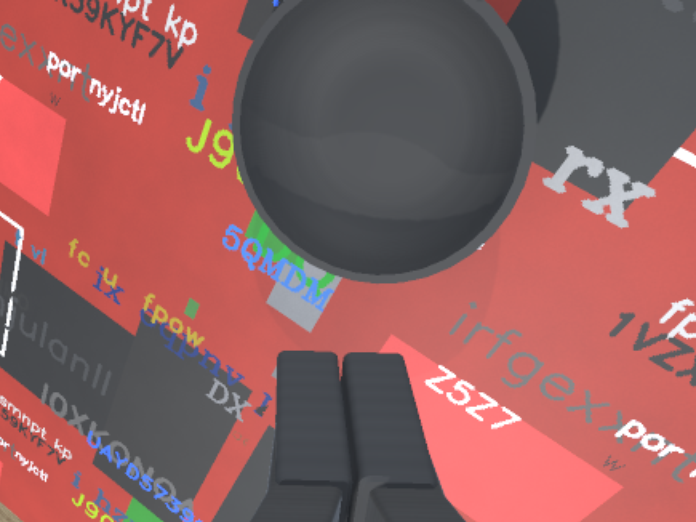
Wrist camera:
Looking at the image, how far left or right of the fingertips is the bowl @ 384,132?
right 24 millimeters

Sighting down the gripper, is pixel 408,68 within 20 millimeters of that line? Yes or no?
no

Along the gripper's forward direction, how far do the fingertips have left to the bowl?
roughly 117 millimeters

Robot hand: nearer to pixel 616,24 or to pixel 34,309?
pixel 616,24

